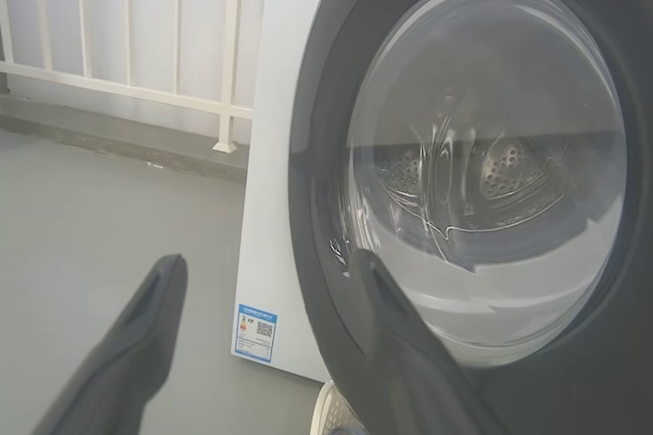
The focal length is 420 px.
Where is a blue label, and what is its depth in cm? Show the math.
Position in the image: (256, 332)
Edges: (233, 331), (275, 336)
Apparent span = sqrt((275 - 233)^2 + (336 - 331)^2) = 42 px
Real span ≈ 7.2 cm
Depth = focal length * real span / apparent span = 420 * 7.2 / 42 = 72.0 cm
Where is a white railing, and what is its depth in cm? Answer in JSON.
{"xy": [124, 1], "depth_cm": 145.5}
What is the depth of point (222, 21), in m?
1.422
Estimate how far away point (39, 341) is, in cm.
74.6
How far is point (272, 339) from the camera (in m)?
0.701
